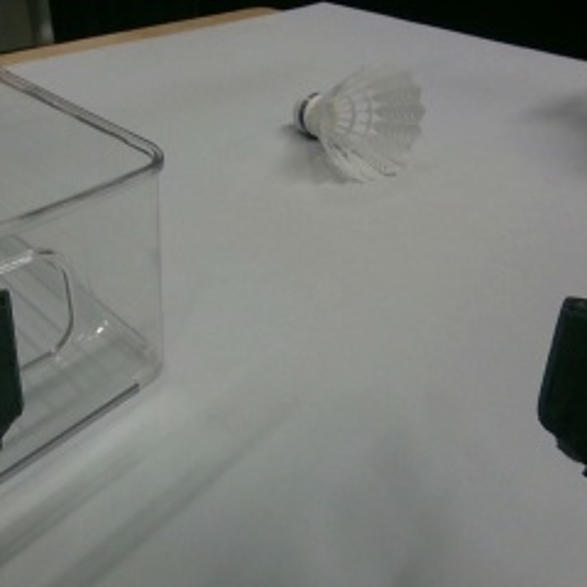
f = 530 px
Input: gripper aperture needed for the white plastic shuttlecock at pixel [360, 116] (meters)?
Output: roughly 0.056 m
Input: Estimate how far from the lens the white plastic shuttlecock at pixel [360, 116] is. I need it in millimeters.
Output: roughly 304 mm
